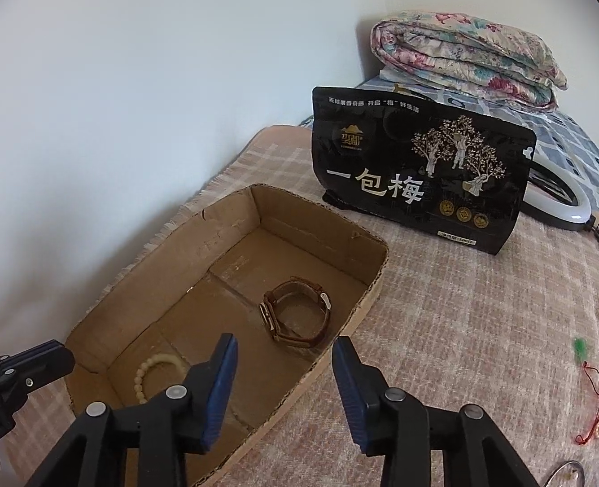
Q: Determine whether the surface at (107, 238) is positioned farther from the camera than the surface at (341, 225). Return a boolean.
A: True
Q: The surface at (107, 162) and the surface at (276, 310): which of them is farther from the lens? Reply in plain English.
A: Given the surface at (107, 162) and the surface at (276, 310), the farther one from the lens is the surface at (107, 162).
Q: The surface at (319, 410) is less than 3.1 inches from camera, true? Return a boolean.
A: False
